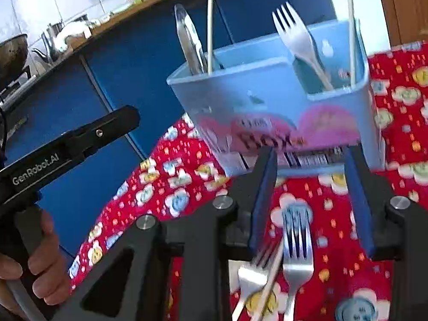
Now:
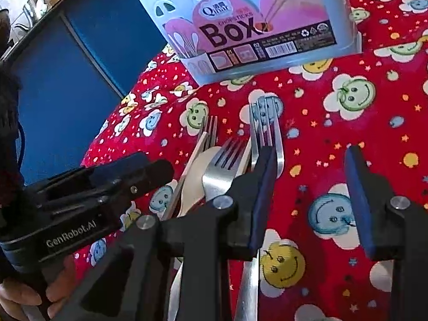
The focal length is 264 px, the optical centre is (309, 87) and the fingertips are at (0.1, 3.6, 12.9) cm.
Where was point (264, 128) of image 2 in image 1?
[295, 234]
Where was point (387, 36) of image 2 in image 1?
[409, 145]
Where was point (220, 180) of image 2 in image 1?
[254, 275]
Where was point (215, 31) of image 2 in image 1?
[250, 138]
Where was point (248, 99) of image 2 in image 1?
[279, 202]
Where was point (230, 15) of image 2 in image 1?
[268, 129]
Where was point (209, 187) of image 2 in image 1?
[244, 281]
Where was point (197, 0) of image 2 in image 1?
[235, 109]
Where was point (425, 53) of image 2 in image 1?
out of view
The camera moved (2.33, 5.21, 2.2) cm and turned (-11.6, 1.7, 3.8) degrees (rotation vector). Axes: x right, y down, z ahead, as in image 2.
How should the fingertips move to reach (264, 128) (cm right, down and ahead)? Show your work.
In image 1: (295, 234)
Lens distortion: too large to triangulate
Estimated depth: about 20.1 cm
Right of the camera: about -3.5 cm
Down from the camera: about 3.3 cm
Offset = (right, down, depth) - fingertips = (-3.5, 3.3, 20.1) - (0.1, 3.6, 12.9) = (-3.6, -0.3, 7.2) cm
Between the fingers? no
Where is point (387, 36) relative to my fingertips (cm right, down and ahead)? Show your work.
In image 1: (409, 145)
Lens distortion: too large to triangulate
Estimated depth: about 24.8 cm
Right of the camera: about 7.7 cm
Down from the camera: about -5.0 cm
Offset = (right, down, depth) - fingertips = (7.7, -5.0, 24.8) - (0.1, 3.6, 12.9) = (7.6, -8.6, 11.9) cm
Between the fingers? no
